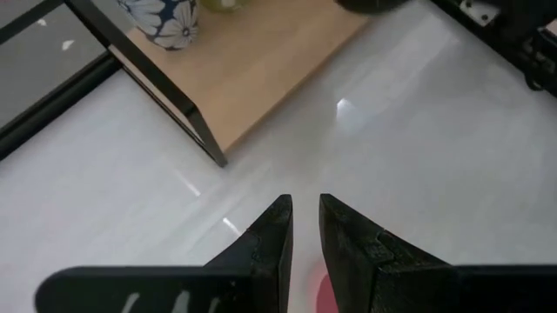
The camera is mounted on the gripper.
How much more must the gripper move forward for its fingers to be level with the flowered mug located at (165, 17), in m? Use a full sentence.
The remaining forward travel before the fingers are even with the flowered mug located at (165, 17) is 0.216 m.

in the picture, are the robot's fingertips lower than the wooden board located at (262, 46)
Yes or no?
Yes.

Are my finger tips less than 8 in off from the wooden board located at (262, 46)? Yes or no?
no

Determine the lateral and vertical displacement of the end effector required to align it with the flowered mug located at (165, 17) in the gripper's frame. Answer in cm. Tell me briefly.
Shift 12.7 cm left and 9.3 cm up.

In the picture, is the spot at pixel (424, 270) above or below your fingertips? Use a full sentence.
The spot at pixel (424, 270) appears below the fingertips in the picture.

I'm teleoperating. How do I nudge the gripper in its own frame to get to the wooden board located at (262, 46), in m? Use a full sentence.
The gripper should go 0.034 m left, 0.068 m up and 0.284 m forward.

